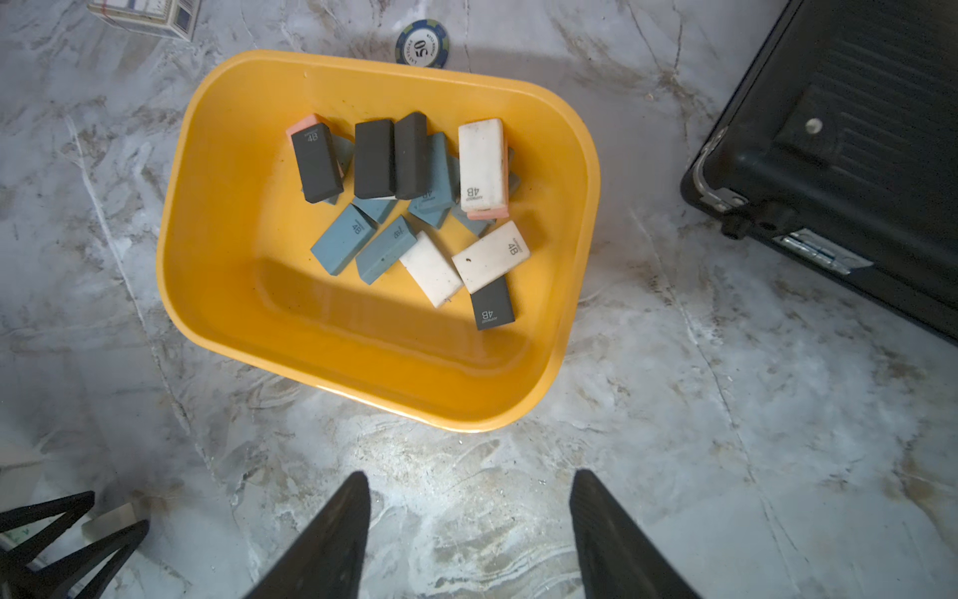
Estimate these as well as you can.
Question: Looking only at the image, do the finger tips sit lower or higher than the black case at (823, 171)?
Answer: Lower

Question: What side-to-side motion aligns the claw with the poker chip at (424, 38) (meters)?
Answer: Left 0.036 meters

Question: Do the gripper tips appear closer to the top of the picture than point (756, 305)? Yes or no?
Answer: No

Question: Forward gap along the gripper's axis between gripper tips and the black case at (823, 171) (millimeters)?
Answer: 88 millimeters

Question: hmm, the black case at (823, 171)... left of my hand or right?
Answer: Right

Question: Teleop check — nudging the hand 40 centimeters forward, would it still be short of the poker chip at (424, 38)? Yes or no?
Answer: No

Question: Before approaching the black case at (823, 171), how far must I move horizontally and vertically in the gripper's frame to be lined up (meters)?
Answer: Right 0.147 meters; up 0.069 meters

